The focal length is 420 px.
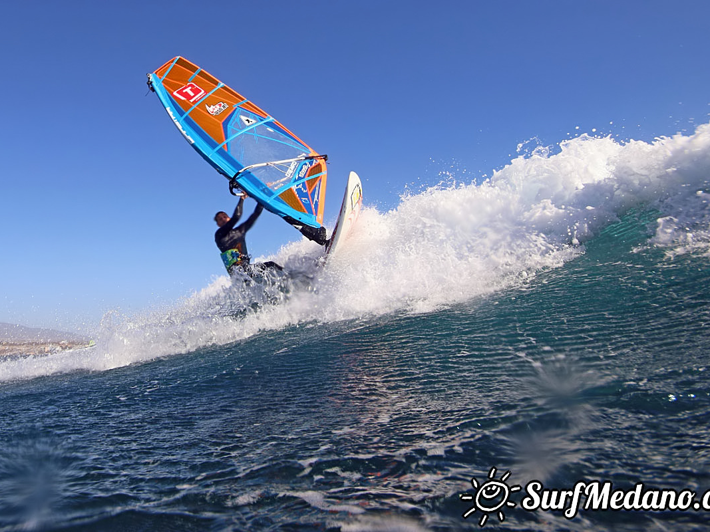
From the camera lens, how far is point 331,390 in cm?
316

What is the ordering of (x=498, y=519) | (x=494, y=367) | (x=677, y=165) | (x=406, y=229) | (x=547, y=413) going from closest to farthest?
1. (x=498, y=519)
2. (x=547, y=413)
3. (x=494, y=367)
4. (x=677, y=165)
5. (x=406, y=229)

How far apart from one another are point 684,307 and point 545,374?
5.42ft

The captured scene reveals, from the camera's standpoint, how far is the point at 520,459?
5.58 ft

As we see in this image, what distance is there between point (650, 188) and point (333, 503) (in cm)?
669

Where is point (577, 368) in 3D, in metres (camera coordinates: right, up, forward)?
(1.42, -0.65, 2.64)

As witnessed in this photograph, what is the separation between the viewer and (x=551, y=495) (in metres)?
1.48

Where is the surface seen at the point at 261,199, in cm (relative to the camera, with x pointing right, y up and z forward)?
(-182, 131, 825)

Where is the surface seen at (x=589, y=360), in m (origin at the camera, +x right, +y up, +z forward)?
(1.55, -0.63, 2.74)

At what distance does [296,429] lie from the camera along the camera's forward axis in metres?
2.43

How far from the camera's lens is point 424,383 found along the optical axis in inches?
116

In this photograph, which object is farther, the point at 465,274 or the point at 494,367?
the point at 465,274

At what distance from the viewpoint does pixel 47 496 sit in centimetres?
199

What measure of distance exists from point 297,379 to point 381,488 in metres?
2.05

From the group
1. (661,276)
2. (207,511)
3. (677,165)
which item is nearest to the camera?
(207,511)

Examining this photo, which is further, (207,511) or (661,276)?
(661,276)

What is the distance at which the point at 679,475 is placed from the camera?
4.68ft

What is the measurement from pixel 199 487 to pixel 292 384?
1.62 m

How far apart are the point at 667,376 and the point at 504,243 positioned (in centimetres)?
466

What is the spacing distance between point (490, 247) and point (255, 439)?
5347 mm

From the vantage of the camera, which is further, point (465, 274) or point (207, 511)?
point (465, 274)

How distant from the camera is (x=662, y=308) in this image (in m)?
3.44

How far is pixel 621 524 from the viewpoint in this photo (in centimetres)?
128
